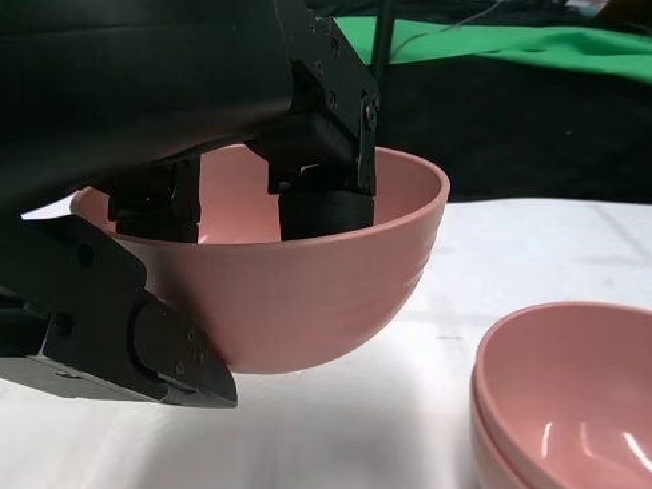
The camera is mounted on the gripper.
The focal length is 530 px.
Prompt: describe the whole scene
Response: A black gripper is holding a pink bowl by its rim above a white surface. More pink bowls, apparently stacked, sit at the lower right. Behind them are black and green fabric-like areas.

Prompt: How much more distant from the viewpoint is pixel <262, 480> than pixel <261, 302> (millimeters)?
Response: 84

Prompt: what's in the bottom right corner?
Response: stacked pink bowls

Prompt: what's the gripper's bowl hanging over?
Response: a white table surface

